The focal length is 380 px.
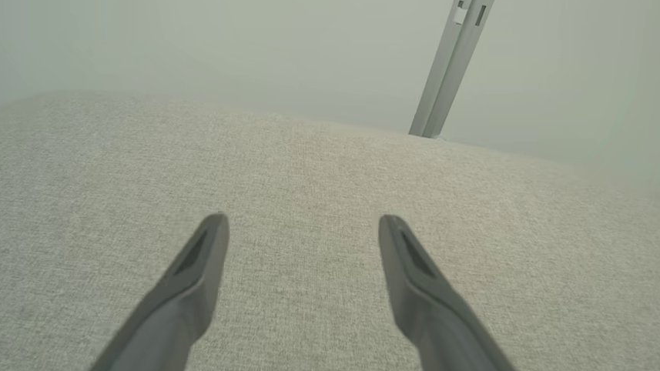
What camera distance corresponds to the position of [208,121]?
372 mm

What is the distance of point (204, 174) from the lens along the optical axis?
291mm

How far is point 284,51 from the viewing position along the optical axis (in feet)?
2.227

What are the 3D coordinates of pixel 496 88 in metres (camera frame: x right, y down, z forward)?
(0.319, -0.187, 0.768)

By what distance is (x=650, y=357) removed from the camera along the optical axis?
0.758 ft

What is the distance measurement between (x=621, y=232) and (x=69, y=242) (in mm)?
436

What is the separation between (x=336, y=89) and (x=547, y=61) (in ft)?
1.286

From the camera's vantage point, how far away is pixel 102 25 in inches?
24.04

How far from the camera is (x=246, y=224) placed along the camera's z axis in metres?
0.252

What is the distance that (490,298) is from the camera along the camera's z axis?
0.244 metres

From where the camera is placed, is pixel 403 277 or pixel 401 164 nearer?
pixel 403 277

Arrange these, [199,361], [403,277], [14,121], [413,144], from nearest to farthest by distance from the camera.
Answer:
[403,277]
[199,361]
[14,121]
[413,144]

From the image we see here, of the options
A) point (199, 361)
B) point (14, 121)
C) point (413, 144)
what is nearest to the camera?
point (199, 361)

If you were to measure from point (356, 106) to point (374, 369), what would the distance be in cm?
62.7

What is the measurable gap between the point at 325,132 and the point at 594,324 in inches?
10.90

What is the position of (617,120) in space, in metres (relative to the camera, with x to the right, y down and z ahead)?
(0.595, -0.134, 0.831)

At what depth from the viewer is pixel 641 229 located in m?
0.363

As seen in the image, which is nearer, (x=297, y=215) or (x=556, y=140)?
(x=297, y=215)

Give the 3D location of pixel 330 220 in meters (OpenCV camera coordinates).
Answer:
(0.000, 0.026, 0.273)

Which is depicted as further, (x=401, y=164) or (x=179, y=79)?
(x=179, y=79)

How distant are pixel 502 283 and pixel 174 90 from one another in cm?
64.3

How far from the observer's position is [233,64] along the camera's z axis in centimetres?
68.0

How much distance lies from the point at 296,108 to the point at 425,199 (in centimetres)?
47.5
